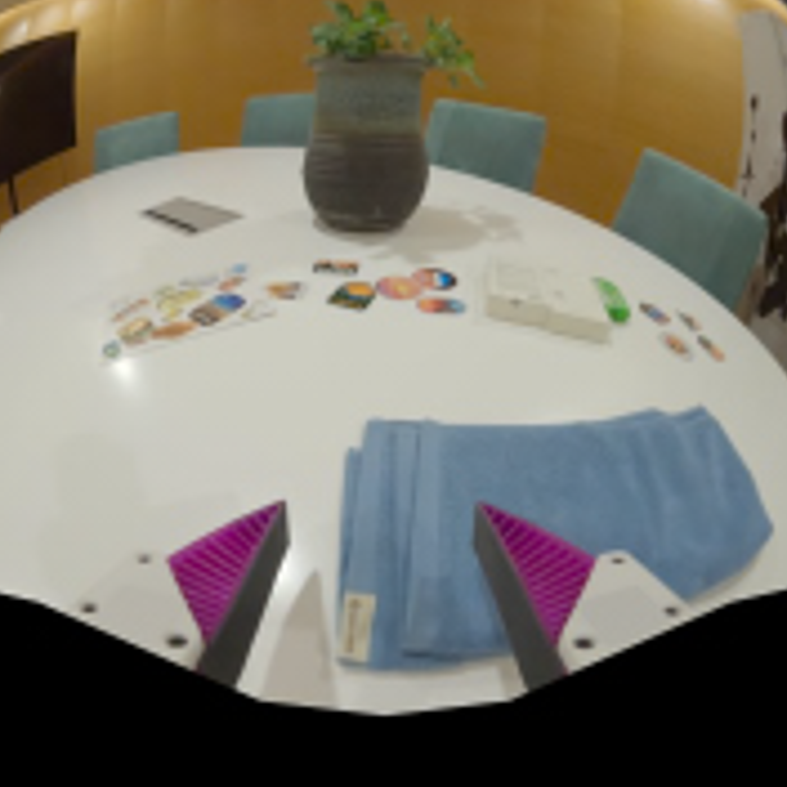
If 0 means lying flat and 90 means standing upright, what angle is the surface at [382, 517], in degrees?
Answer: 8
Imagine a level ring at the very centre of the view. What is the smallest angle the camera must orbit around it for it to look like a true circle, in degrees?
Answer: 46
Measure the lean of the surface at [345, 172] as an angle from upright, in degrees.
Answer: 6
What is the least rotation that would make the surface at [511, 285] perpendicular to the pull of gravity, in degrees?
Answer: 1
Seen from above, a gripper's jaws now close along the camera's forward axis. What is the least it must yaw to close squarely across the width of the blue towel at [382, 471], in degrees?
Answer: 86
